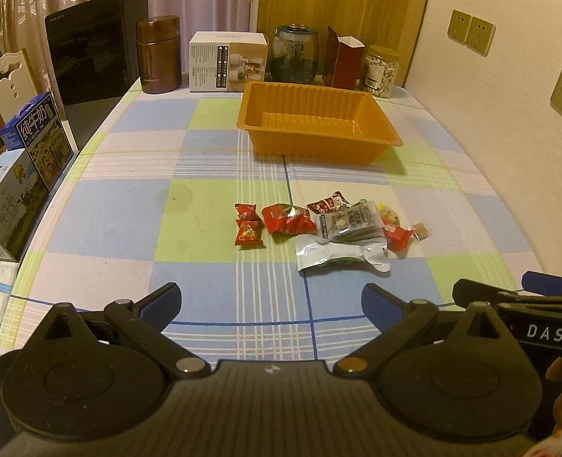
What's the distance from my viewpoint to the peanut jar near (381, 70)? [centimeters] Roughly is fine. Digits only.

62

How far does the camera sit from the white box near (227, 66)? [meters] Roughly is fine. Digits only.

0.55

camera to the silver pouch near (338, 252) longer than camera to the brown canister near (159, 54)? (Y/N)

N

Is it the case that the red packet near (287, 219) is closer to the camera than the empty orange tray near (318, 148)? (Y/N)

Y

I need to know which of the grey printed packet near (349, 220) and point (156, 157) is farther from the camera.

point (156, 157)

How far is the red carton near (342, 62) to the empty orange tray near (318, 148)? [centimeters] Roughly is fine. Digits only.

34

